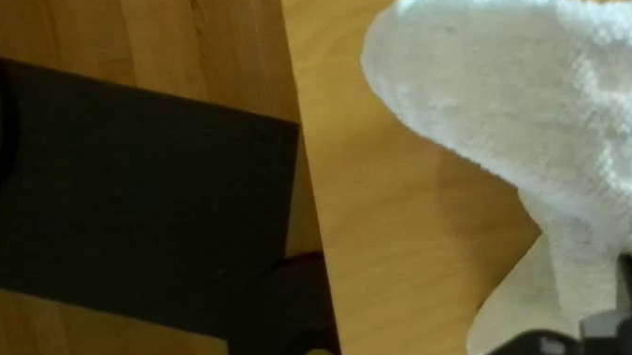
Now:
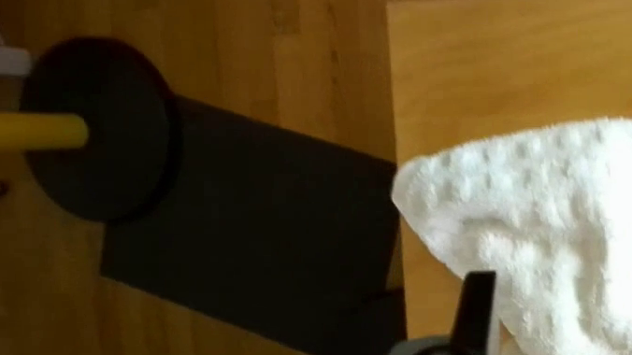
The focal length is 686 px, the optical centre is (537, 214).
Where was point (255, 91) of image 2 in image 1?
[104, 48]
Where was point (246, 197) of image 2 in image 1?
[109, 171]
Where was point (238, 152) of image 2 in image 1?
[93, 120]
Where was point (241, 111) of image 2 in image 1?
[90, 73]
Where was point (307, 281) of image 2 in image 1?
[194, 258]
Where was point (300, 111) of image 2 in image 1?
[162, 68]
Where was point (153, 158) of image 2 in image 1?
out of view
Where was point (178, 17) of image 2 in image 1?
out of view
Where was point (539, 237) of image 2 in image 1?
moved
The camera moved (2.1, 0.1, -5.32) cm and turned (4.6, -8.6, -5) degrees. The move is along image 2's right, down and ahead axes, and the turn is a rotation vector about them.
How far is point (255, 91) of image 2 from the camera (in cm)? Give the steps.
In image 1: (104, 48)
Lens distortion: small
With the camera's turn undone = (104, 48) rotated by (-4.6, 8.6, 5) degrees = (254, 86)
Disparity in y = 86 - 91 = -5 px, too small to triangulate
Depth ≈ 125.2 cm
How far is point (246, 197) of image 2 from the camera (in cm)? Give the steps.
In image 1: (109, 171)
Lens distortion: small
With the camera's turn undone = (109, 171) rotated by (-4.6, 8.6, 5) degrees = (244, 197)
Disparity in x = 244 - 246 = -2 px, too small to triangulate
Depth ≈ 127.5 cm
